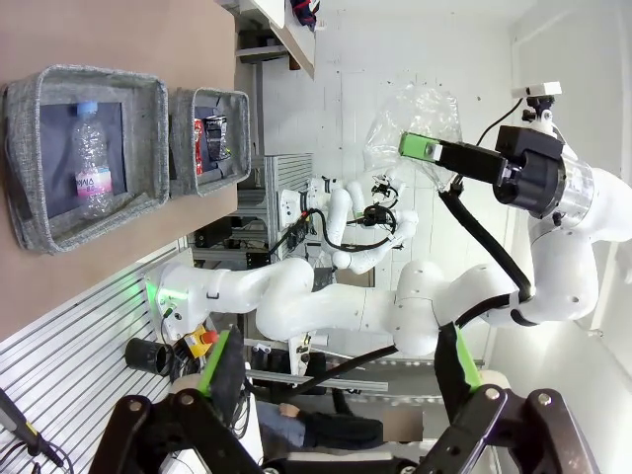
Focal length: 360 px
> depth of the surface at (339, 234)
It's 195.2cm away.
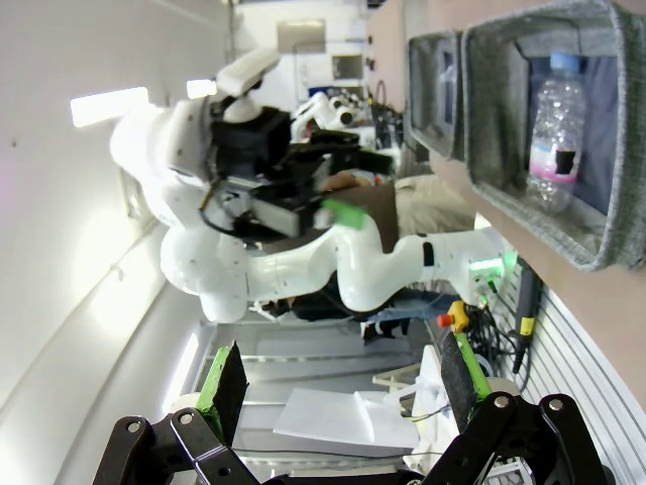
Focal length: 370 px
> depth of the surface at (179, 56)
It's 336.6cm away.
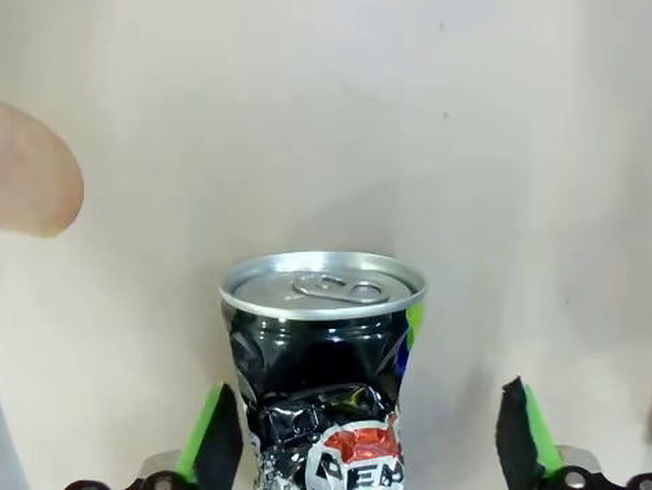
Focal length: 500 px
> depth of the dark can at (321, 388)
It's 10.9cm away.
